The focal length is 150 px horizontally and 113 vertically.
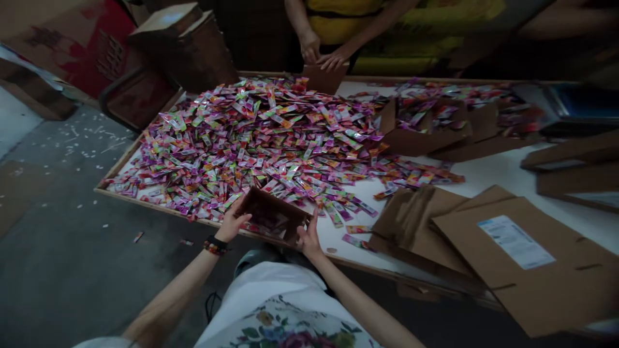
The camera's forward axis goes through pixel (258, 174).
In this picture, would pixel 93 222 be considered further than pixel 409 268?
Yes

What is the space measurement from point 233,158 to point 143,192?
51.6 cm

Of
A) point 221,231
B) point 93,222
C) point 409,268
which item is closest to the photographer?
point 221,231

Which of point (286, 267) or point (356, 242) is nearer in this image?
point (286, 267)

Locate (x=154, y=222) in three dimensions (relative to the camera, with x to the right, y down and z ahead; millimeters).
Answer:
(-934, 577, 1357)

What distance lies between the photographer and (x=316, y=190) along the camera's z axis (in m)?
0.607

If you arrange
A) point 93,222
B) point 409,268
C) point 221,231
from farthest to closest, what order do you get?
point 93,222 > point 409,268 > point 221,231

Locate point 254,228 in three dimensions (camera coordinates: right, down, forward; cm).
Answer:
(-1.2, 28.3, 59.7)

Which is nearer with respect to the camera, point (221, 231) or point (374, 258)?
point (221, 231)

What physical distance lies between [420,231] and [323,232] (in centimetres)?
26.7

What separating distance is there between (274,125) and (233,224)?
1.669 ft

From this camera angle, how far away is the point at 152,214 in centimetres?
136.8

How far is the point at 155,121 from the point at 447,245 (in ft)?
4.403

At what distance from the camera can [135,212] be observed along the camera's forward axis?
138.7 cm

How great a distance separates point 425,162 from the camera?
63.9 centimetres

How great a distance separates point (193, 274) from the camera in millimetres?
308

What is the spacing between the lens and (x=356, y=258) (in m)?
0.522

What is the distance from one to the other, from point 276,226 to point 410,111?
0.768 metres

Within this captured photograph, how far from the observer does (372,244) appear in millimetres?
526

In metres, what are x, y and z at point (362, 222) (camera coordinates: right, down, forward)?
(0.393, 0.241, 0.569)

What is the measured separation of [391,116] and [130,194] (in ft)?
3.954

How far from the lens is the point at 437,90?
2.365ft

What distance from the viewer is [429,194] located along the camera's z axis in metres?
0.441
